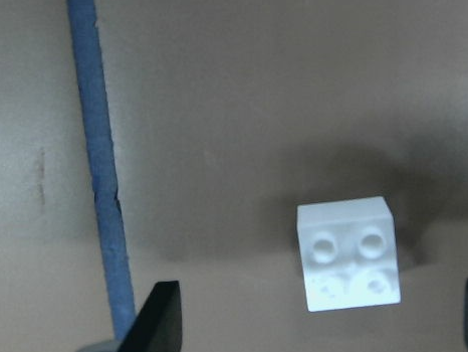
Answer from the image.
the block distance (gripper tips) (centimetres): 1.9
